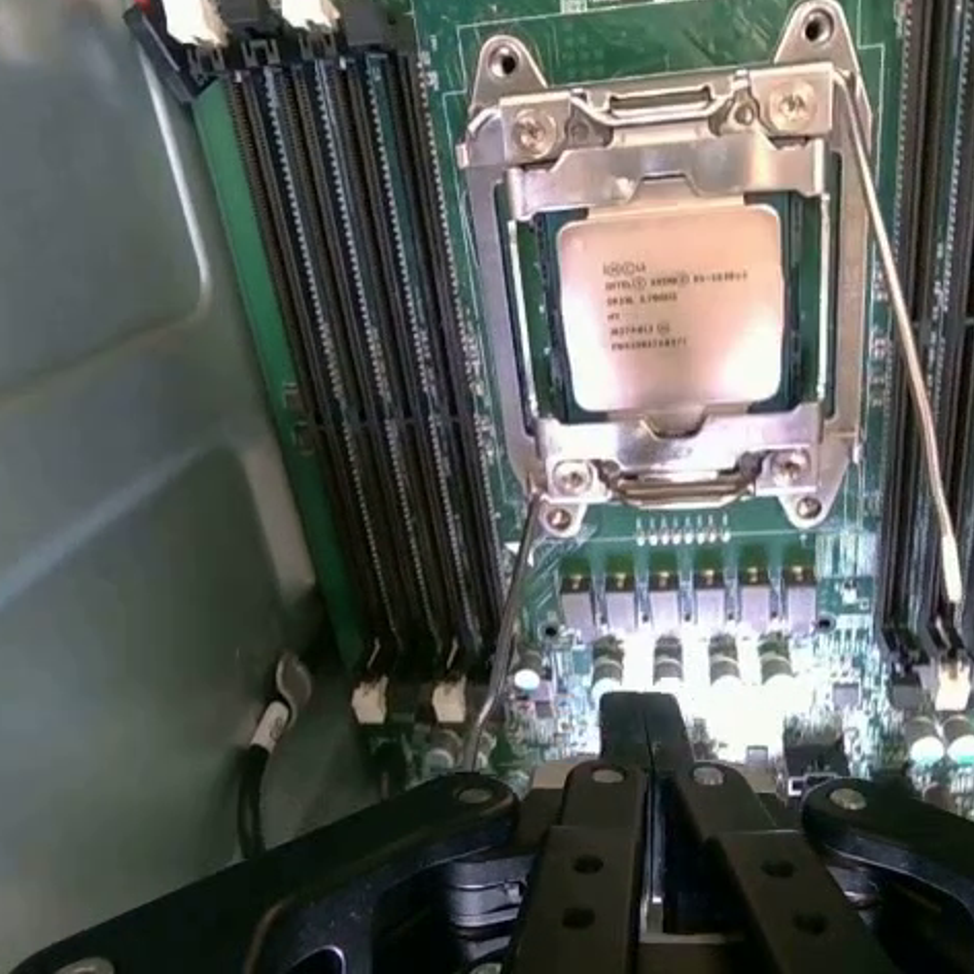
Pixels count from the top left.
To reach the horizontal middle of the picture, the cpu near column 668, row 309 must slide left.
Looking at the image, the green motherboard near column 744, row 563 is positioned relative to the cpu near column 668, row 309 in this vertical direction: down.
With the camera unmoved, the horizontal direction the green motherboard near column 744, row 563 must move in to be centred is left.
